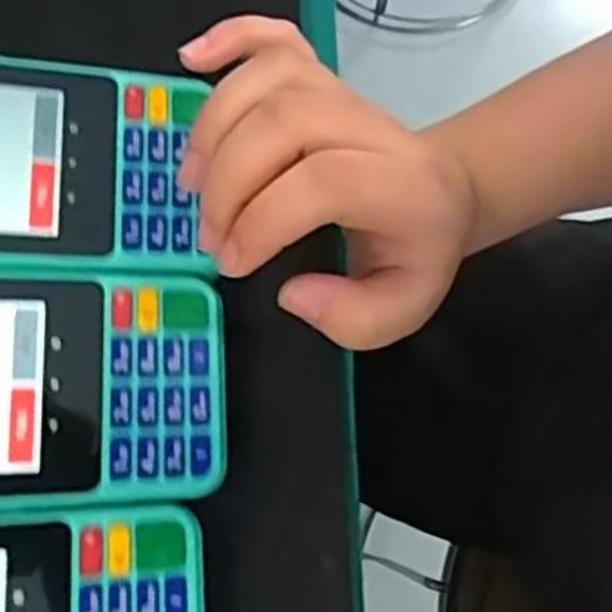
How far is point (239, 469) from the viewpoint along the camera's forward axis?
0.949 ft

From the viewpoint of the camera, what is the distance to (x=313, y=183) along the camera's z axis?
22.6 centimetres

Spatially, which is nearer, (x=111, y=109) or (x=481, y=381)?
(x=111, y=109)

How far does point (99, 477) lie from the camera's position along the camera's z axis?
0.873 ft

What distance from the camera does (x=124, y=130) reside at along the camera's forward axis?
0.957 feet

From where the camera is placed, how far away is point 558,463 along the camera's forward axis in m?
0.470

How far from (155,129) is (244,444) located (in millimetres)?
114

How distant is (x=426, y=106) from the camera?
51.60 inches

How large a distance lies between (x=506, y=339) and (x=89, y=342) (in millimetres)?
275

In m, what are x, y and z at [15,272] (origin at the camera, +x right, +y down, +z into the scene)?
(-0.093, -0.011, 0.273)

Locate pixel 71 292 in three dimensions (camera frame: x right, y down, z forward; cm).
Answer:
(-7.6, -0.5, 27.6)

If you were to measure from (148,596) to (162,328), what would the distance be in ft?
0.272

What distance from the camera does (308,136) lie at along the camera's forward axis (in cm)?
23.3

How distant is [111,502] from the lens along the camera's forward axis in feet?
0.871

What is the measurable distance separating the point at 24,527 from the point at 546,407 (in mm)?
306

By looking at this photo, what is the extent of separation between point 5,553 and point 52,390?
0.049 m

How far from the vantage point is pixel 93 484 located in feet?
0.870

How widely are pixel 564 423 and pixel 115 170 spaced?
29.8 centimetres

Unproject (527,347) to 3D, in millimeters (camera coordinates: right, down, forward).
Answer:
(125, 23, 478)
